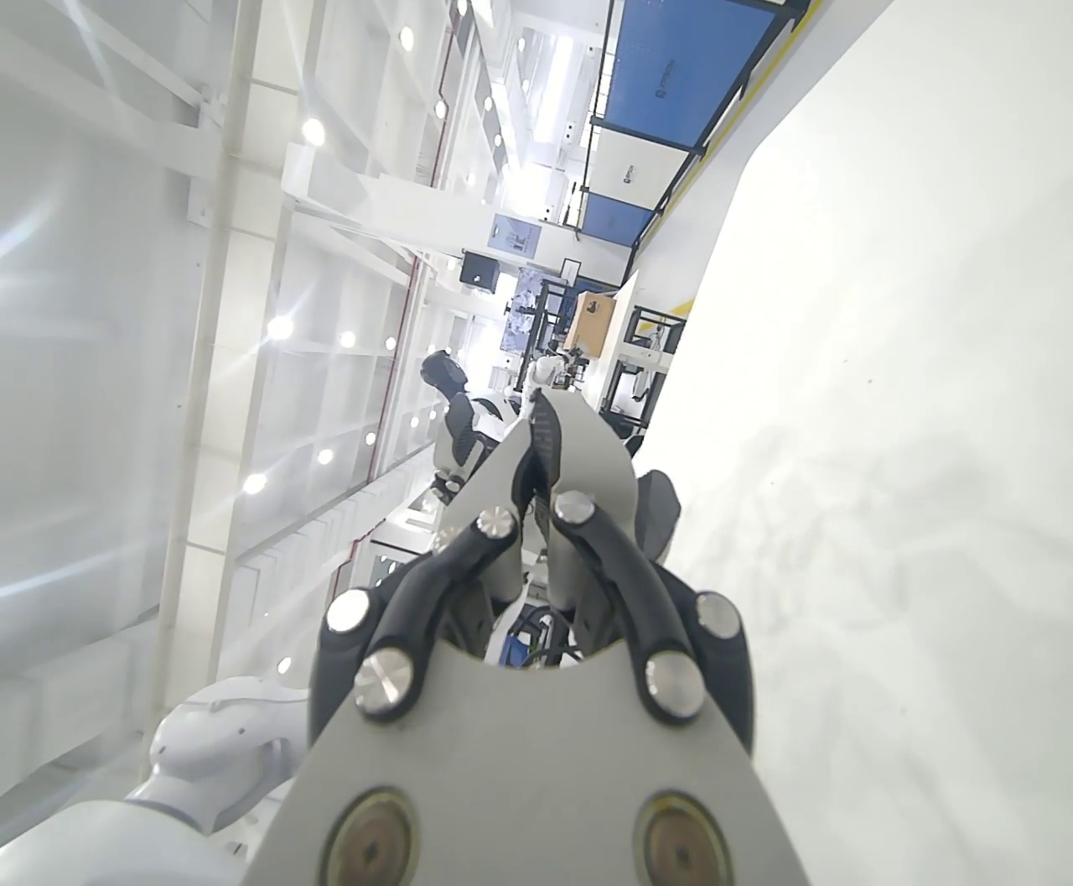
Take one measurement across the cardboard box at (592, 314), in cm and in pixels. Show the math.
True size: about 28.1 cm
Edges: (581, 351), (599, 294)
Size in pixels = sqrt((599 - 581)^2 + (351 - 294)^2) = 60 px
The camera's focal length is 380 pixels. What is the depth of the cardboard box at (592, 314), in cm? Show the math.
Depth = focal length * true size / size in pixels = 380 * 28.1 / 60 = 178.0 cm
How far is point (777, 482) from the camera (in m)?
0.263
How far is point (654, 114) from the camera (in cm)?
309.3
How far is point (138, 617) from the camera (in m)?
2.949
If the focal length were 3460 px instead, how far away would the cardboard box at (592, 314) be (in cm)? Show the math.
Depth = focal length * true size / size in pixels = 3460 * 28.1 / 60 = 1620.4 cm
